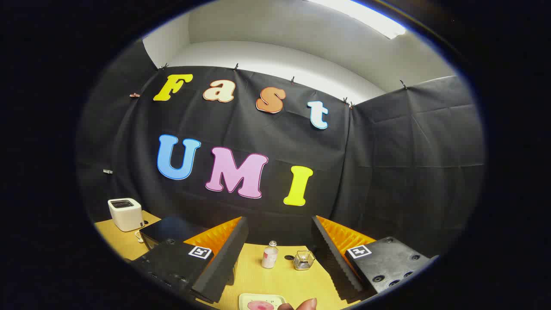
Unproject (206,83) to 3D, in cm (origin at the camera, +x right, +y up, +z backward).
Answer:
(-57.7, 70.0, -84.0)

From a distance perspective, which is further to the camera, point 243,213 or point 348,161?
point 348,161

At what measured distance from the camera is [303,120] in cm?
99.5

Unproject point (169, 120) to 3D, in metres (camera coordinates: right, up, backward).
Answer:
(-0.792, 0.329, -0.745)

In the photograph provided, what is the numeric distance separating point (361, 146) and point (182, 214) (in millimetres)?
1435

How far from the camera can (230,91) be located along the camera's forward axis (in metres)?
0.884

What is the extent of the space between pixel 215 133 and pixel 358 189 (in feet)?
3.601

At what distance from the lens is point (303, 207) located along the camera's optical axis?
36.27 inches

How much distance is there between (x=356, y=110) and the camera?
1.093m

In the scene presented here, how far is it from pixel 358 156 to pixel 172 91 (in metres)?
1.634

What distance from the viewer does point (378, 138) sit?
2.737 ft

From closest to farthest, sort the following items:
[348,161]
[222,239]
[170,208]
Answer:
[222,239], [170,208], [348,161]

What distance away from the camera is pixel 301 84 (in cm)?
104.5

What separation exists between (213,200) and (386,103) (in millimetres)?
1462

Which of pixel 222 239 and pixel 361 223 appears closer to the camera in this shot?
pixel 222 239

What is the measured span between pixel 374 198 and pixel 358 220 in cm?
22.3

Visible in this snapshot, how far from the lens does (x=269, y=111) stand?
933 millimetres

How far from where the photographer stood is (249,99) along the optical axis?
0.906 meters

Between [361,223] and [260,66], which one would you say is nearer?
[361,223]

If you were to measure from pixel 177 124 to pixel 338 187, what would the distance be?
4.262 ft

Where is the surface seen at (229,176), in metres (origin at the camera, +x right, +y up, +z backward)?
(-0.305, -0.109, -0.821)

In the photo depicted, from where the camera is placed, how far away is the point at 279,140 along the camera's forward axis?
3.055ft

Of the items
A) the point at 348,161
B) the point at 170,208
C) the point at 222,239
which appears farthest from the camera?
the point at 348,161
